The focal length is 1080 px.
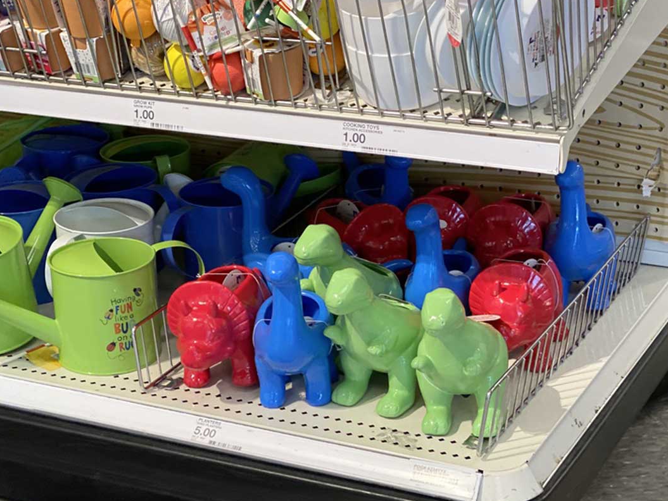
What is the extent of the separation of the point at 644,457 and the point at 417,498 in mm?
561

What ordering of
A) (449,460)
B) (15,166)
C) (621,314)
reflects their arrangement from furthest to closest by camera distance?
(15,166)
(621,314)
(449,460)

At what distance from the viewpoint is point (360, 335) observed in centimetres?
132

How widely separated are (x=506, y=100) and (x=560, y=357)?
1.39 feet

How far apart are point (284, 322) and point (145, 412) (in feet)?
0.75

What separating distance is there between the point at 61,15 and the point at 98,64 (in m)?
0.08

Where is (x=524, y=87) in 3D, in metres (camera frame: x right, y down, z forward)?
(0.21, -0.18, 1.19)

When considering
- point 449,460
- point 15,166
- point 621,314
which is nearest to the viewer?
point 449,460

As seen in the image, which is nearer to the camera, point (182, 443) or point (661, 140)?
point (182, 443)

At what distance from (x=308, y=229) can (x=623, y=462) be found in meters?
0.65

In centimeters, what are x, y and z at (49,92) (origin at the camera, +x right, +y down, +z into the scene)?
(-38, -21, 146)

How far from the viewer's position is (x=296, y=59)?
1338 mm

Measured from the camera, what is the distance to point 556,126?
3.87 feet

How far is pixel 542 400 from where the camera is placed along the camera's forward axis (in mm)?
1376

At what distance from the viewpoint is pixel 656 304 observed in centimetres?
163

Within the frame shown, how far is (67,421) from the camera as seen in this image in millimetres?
1436

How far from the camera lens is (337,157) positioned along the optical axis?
196 cm

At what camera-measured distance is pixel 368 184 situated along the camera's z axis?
6.22ft

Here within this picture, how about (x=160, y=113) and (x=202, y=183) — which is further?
(x=202, y=183)

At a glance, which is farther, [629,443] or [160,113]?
[629,443]

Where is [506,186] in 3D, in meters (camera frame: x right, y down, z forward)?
(0.30, -0.11, 1.85)

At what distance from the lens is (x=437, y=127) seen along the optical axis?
123cm

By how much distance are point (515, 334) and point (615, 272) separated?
0.99 feet
